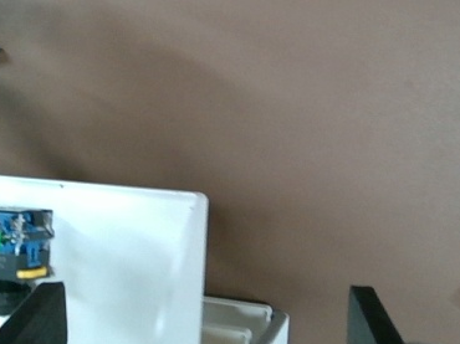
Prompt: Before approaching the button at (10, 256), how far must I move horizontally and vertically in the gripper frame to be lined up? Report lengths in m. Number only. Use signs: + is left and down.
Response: (0.122, 0.031)

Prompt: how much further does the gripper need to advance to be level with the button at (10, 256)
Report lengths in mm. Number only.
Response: 110

